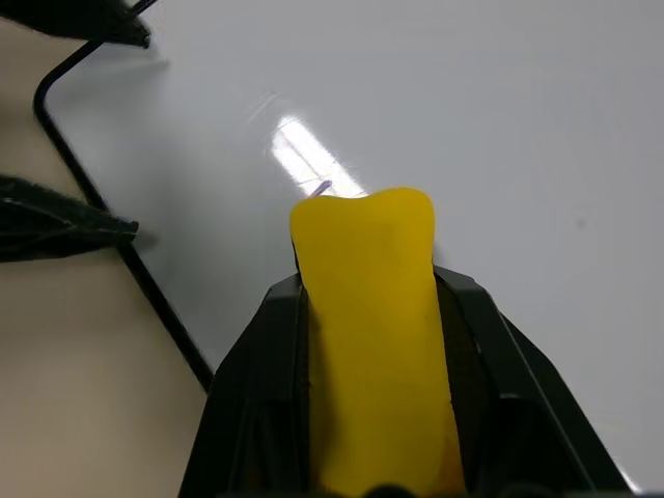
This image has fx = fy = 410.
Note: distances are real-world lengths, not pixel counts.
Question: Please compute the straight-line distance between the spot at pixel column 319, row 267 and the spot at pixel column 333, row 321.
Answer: 1.3 cm

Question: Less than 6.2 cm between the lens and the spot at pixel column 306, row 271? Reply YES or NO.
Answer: NO

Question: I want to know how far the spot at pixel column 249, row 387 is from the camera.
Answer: 6.3 cm

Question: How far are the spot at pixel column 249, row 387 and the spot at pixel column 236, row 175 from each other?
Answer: 7.6 cm

